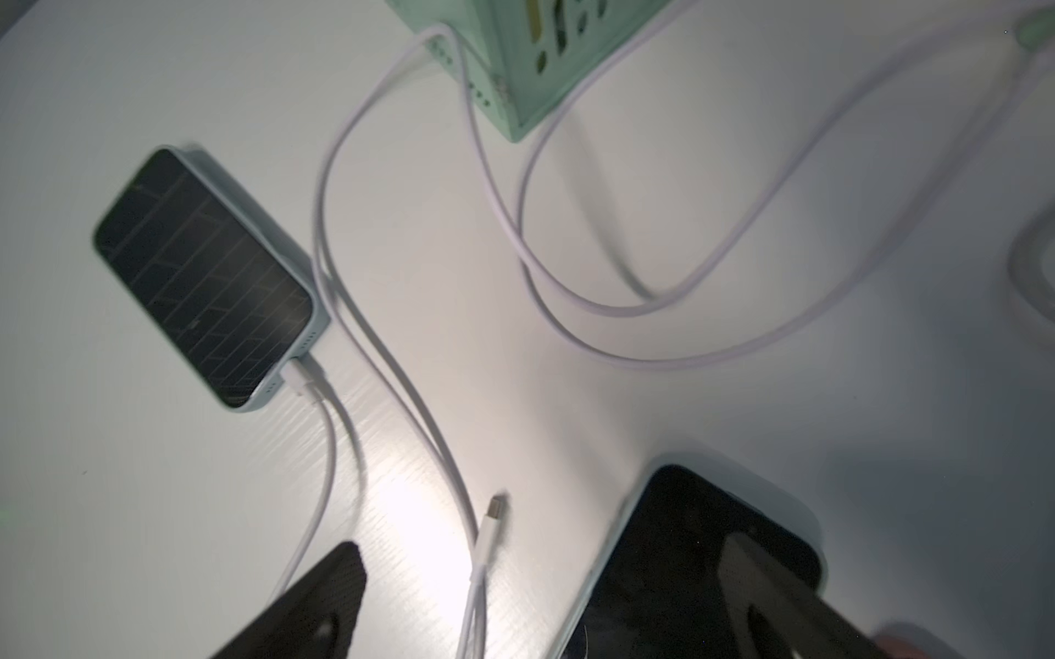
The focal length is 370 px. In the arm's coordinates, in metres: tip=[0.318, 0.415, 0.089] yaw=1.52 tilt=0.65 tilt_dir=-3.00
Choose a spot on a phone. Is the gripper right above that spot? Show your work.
Phone: at (225, 294)
Where the gripper would land: (554, 486)
Error right in the image ≈ -0.175 m
Error up in the image ≈ 0.088 m
Image right, in the arm's axes = (cos(yaw), sin(yaw)) = (cos(1.52), sin(1.52)) = (0.051, 0.999)
Image up, in the arm's axes = (-sin(yaw), cos(yaw)) = (-0.999, 0.051)
Move = error right × image right + error up × image up = -0.175 × (0.051, 0.999) + 0.088 × (-0.999, 0.051) = (-0.097, -0.170) m
New position = tip + move = (0.318, 0.415) + (-0.097, -0.170) = (0.221, 0.245) m
Length of the move = √((-0.097)² + (-0.170)²) = 0.196 m
Lined up (within 0.02 m)? 0.196 ≥ 0.02, so no
